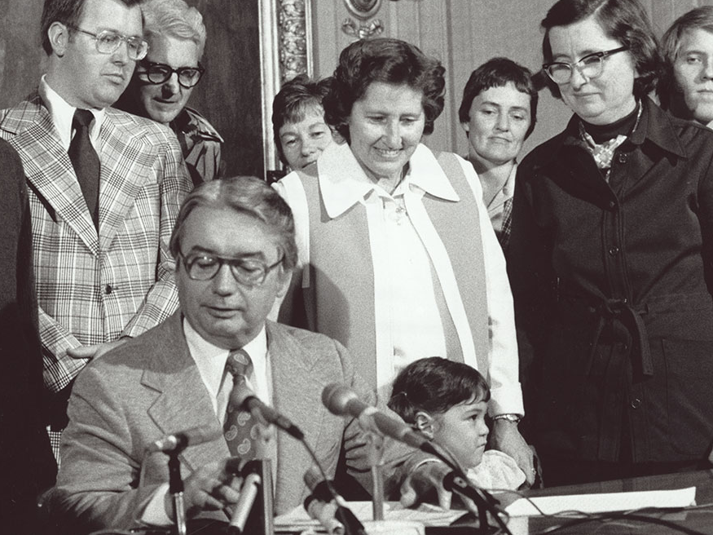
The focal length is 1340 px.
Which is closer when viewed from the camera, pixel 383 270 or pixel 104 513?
pixel 104 513

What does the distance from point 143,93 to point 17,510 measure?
59.4 inches

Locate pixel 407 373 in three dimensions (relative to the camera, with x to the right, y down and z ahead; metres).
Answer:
(0.12, 0.25, 3.22)

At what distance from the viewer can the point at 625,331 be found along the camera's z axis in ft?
10.8

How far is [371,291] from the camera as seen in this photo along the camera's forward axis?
3.24 metres

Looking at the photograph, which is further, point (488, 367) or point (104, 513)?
point (488, 367)

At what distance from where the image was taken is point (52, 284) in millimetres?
3343

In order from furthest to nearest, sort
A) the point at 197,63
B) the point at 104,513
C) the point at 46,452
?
1. the point at 197,63
2. the point at 46,452
3. the point at 104,513

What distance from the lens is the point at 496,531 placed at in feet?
7.54

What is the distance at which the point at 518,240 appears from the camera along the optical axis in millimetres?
3582

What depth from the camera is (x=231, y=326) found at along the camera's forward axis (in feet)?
8.64

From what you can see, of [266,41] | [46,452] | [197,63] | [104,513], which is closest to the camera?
[104,513]

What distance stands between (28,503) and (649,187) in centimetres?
167

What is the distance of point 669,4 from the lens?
6.38 meters

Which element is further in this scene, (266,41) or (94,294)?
(266,41)

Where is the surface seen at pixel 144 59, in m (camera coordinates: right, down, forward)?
(-0.64, -0.63, 4.06)

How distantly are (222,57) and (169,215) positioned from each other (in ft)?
5.79

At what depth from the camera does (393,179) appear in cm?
337

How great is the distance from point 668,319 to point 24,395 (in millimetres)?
1546

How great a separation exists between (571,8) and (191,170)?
134 cm

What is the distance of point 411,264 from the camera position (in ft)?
10.8

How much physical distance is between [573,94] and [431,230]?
495 millimetres

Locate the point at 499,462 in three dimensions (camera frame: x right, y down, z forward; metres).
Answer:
(0.35, 0.47, 3.29)
